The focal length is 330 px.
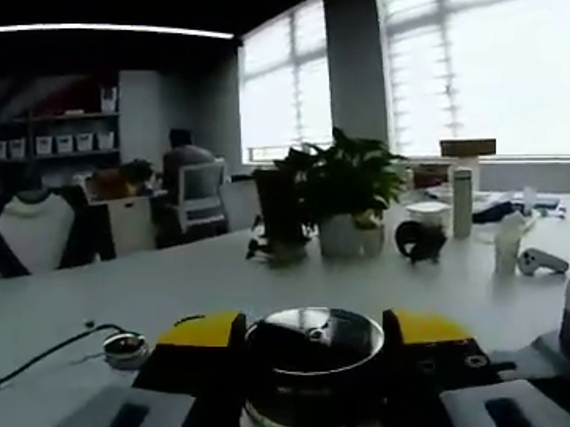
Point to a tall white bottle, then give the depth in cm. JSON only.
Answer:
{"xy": [462, 200], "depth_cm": 94.5}

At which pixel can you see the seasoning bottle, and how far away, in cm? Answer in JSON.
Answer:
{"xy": [312, 407], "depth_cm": 8.9}

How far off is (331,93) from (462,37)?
134.7cm

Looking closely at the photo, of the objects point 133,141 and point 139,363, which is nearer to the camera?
point 139,363

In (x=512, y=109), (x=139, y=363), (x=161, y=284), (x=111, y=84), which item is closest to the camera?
(x=139, y=363)

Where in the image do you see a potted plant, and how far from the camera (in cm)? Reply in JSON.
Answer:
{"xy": [347, 202], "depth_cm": 90.5}

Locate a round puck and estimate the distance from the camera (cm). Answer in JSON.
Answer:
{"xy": [126, 347], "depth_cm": 32.6}

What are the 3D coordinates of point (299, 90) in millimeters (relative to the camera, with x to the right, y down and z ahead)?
(147, -1294, 3336)

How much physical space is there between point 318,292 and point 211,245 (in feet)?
1.85

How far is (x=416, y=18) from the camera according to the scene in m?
2.11

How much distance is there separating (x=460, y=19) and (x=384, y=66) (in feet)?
2.48

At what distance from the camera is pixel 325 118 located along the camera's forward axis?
3126mm

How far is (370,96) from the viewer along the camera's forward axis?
258.5 centimetres

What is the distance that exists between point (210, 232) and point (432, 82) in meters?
2.17

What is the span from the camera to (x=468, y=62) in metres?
1.90

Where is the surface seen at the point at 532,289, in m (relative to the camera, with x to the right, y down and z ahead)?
(0.511, 0.181, 0.544)

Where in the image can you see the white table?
(40, 328)

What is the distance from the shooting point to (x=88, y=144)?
4117 millimetres

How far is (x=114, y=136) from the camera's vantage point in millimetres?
4367

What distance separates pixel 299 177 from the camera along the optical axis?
97.8 centimetres

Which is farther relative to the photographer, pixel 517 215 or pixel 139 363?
pixel 517 215

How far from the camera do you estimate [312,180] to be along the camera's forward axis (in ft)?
3.05
